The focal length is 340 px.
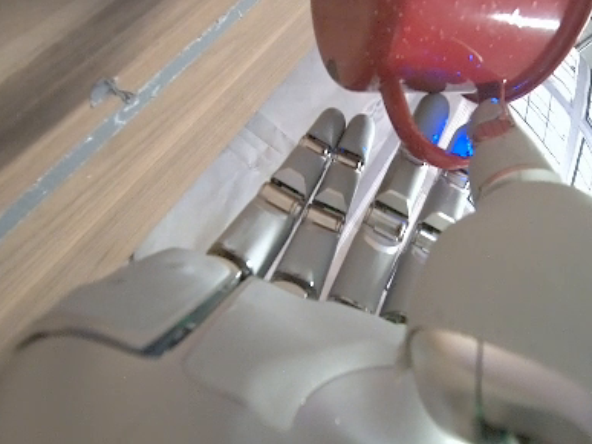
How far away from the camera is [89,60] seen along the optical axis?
0.162 meters

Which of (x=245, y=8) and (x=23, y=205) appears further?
(x=245, y=8)

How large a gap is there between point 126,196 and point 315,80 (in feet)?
1.209

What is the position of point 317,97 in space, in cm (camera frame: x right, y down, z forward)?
(3.9, -18.8, 55.9)

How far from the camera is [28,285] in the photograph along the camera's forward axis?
25.9 centimetres

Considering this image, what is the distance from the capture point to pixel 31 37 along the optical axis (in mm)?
132

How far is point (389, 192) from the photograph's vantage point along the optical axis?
0.120 metres

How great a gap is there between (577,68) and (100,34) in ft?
3.855

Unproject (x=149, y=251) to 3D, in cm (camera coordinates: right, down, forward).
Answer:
(-16.8, 3.3, 45.1)

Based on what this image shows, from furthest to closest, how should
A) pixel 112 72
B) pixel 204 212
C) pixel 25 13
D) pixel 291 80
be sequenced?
pixel 291 80 > pixel 204 212 > pixel 112 72 > pixel 25 13

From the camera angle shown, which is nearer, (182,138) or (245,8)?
(245,8)

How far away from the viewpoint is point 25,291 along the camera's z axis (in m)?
0.262

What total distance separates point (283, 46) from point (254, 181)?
0.555 ft

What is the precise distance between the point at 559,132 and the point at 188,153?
85.3 cm

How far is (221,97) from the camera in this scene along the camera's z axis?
1.111ft

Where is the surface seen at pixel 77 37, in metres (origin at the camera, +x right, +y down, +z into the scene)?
(-0.079, -0.064, 0.148)

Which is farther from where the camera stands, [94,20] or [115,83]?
[115,83]

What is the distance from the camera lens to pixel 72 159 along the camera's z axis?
0.664ft

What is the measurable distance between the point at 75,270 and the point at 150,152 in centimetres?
11.4

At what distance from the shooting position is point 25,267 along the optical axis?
0.786 feet

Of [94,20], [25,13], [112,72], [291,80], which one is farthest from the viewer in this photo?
[291,80]

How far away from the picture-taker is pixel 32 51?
0.136 meters

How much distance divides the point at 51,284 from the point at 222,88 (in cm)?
19.3
